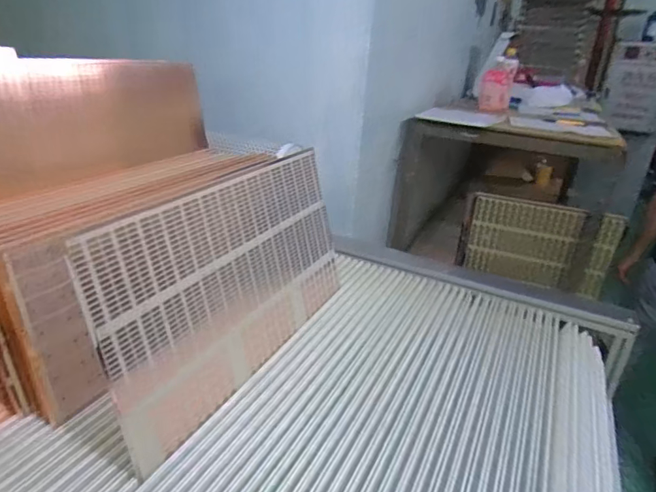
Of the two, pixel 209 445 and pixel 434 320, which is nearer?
pixel 209 445

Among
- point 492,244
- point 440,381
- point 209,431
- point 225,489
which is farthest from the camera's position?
point 492,244

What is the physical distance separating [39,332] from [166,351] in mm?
157

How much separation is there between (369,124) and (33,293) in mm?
898

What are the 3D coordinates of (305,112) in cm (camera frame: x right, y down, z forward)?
(-6.3, -37.0, 123.1)

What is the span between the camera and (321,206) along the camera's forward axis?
862 mm

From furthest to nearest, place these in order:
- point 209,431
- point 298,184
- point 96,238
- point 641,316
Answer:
point 641,316
point 298,184
point 209,431
point 96,238

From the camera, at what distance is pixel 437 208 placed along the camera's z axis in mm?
2392

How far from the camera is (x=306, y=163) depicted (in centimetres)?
82.1

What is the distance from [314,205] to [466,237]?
3.120ft

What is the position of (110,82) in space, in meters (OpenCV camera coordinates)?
(-0.368, -0.277, 0.738)

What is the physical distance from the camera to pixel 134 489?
491 millimetres

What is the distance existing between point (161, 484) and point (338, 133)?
36.32 inches

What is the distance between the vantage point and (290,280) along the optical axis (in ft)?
2.52

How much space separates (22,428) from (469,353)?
25.22 inches

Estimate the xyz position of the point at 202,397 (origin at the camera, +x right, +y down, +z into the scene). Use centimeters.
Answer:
(-16.3, 19.6, 58.8)

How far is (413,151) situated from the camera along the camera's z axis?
1.54 meters

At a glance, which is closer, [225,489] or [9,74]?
[225,489]

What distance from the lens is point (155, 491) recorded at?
1.617ft

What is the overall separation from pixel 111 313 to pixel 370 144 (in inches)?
36.01

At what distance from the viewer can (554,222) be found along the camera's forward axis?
1466 millimetres

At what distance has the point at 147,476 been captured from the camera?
1.659ft
